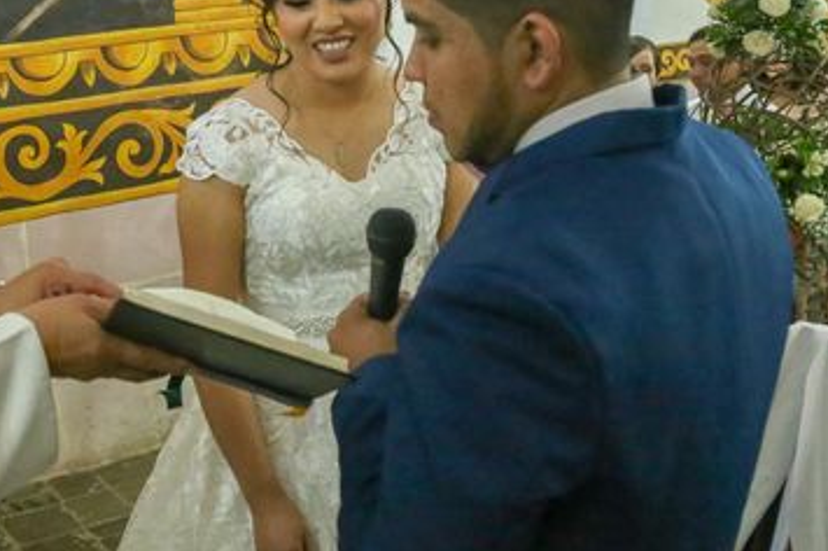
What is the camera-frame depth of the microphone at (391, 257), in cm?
132.2
